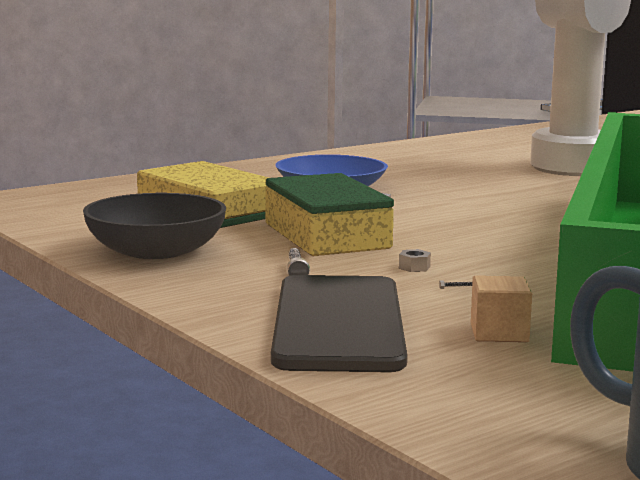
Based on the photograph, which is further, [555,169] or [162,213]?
[555,169]

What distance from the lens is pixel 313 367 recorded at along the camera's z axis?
1.930 ft

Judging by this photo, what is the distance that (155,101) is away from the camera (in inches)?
154.78

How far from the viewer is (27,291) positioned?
3.325 m

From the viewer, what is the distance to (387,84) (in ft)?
12.345

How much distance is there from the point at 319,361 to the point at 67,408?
203.1 centimetres

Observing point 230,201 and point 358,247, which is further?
point 230,201

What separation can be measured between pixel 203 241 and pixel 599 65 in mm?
469

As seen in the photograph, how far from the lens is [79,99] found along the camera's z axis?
3.983 metres

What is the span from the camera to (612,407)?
0.549 meters

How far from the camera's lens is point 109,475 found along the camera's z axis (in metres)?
2.212

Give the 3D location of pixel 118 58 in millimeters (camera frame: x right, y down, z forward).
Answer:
(-685, -617, 3918)

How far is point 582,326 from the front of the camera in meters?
0.516

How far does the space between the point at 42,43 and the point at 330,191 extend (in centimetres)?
333.3

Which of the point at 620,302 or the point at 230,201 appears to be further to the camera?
the point at 230,201

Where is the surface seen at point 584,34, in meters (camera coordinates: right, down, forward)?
(0.241, -0.187, 1.051)

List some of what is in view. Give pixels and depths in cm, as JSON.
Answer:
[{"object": "phone", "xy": [338, 325], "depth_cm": 63.4}, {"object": "bowl", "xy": [154, 213], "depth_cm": 84.3}]

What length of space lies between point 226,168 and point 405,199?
0.502ft
